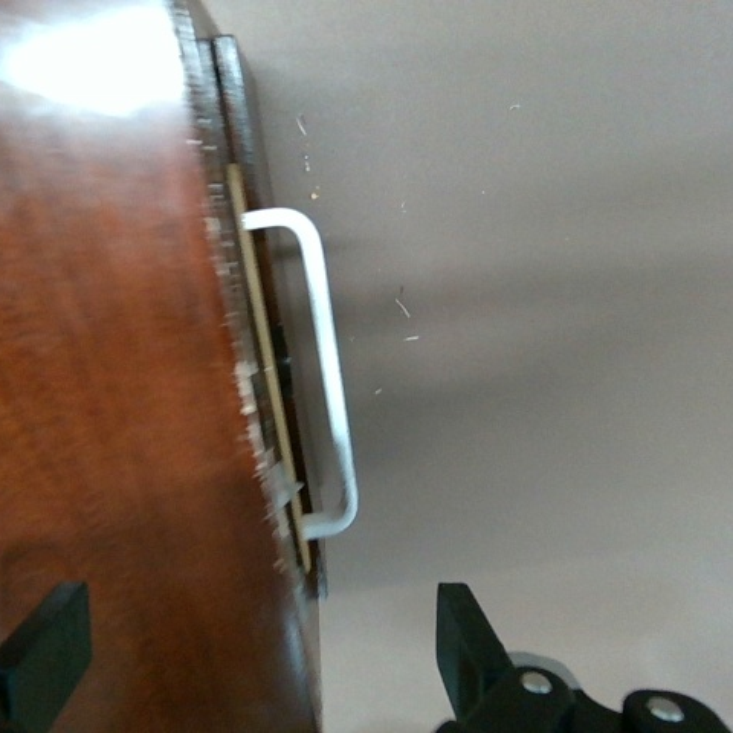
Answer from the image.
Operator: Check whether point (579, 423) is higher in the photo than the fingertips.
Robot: Yes.
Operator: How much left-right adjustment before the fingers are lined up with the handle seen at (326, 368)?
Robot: About 2.2 cm right.
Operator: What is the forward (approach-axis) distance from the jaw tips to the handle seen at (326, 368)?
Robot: About 13.1 cm.
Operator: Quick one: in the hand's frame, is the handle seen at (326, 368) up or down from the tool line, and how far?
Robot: The gripper should go 5.3 cm up.
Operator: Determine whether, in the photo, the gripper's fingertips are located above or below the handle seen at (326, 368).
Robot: In the photo, the gripper's fingertips are below the handle seen at (326, 368).
